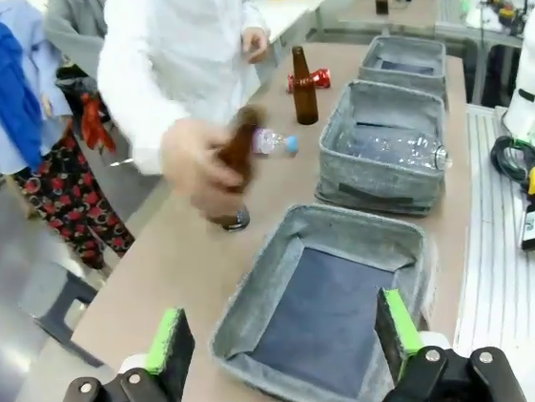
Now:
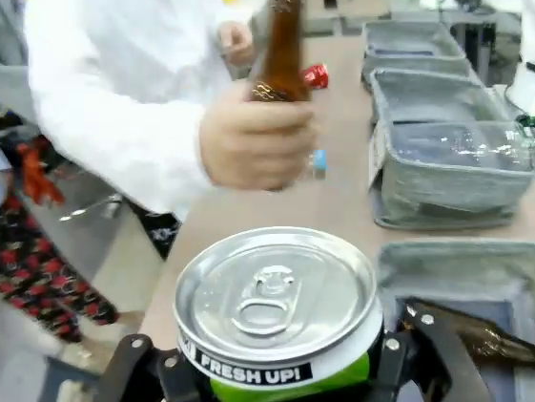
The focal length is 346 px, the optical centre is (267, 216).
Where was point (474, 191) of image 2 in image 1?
[382, 181]
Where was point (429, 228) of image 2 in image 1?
[353, 206]
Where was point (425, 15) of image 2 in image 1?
[467, 32]
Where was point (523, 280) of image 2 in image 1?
[409, 258]
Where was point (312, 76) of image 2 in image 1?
[317, 78]
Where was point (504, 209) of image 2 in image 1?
[417, 202]
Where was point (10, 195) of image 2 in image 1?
[68, 136]
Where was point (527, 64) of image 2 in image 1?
[520, 90]
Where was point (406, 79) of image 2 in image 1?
[378, 90]
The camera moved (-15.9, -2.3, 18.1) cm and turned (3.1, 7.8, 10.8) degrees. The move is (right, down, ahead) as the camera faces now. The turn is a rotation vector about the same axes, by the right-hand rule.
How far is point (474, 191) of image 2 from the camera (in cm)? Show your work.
Same point in image 1: (382, 181)
Lens distortion: too large to triangulate
Depth by eye ≈ 38.0 cm
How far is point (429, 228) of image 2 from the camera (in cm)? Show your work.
Same point in image 1: (353, 206)
Lens distortion: too large to triangulate
Depth by eye ≈ 45.0 cm
